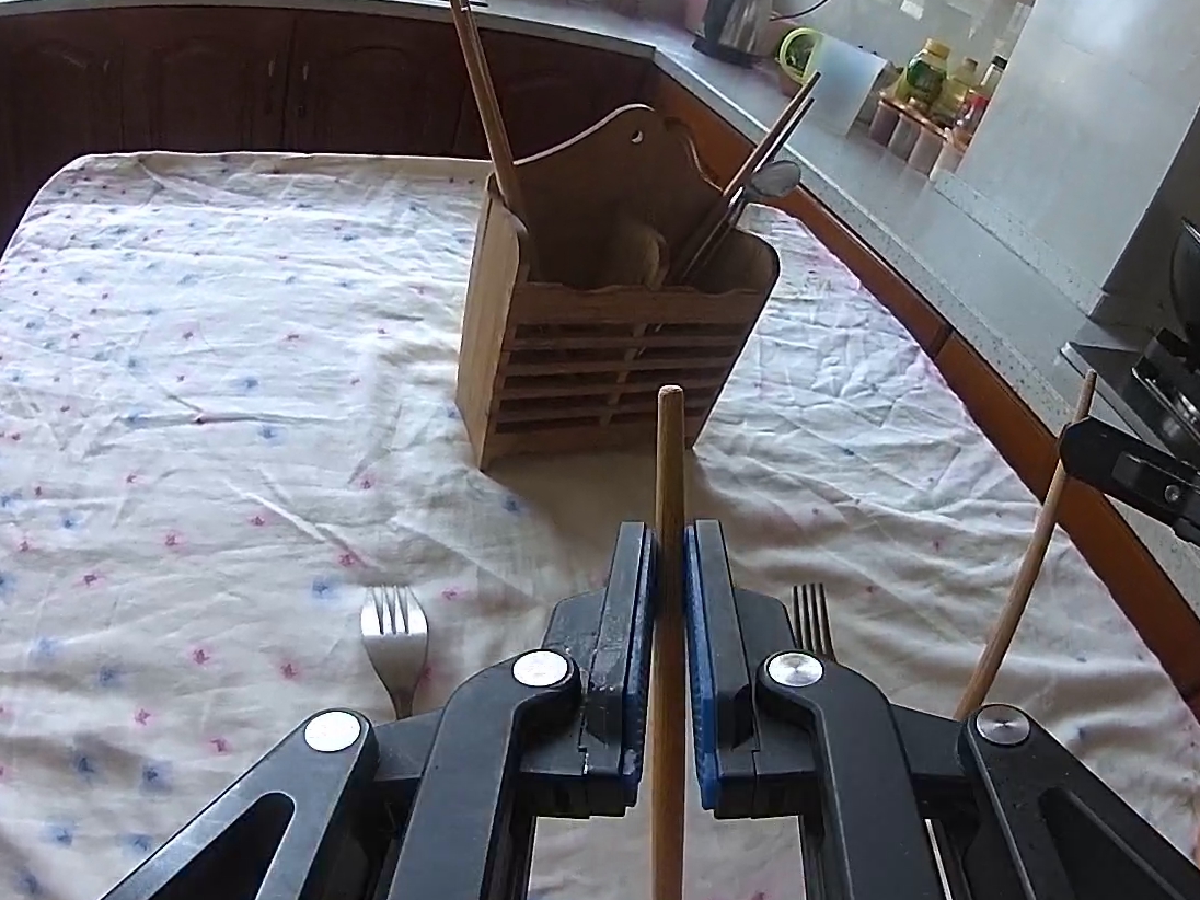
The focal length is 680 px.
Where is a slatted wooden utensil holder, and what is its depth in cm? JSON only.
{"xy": [557, 365], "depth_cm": 32.9}
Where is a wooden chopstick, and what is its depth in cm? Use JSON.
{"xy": [672, 705], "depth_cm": 11.2}
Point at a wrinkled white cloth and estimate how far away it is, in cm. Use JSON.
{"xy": [192, 424], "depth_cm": 29.7}
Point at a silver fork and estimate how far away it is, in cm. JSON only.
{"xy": [393, 621], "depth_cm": 25.4}
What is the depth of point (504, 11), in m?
1.16
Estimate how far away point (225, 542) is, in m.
0.26
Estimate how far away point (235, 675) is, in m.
0.21
